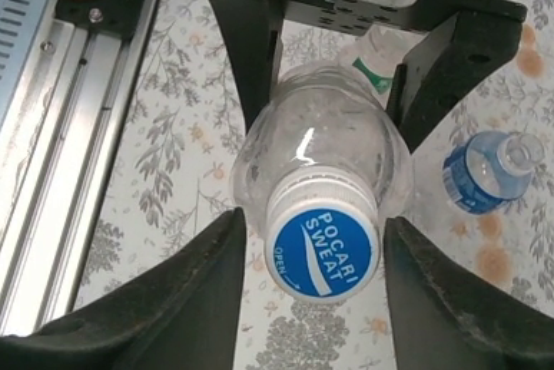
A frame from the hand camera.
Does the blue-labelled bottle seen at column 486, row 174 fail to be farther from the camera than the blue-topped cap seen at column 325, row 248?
no

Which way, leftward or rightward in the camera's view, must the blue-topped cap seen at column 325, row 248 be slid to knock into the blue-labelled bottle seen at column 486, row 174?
rightward

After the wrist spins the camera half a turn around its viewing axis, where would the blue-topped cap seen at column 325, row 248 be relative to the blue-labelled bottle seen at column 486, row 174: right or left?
right

